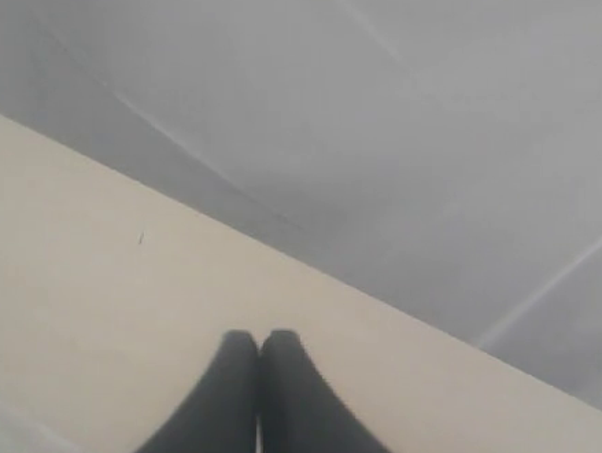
depth reading for the surface at (281, 19):
79.0 centimetres.
depth reading for the surface at (290, 65):
83.0 centimetres.
depth reading for the surface at (388, 272):
110.5 centimetres.
depth reading for the surface at (157, 310):
53.5 centimetres.
depth reading for the surface at (229, 47):
79.8 centimetres.
depth reading for the surface at (119, 203):
60.1 centimetres.
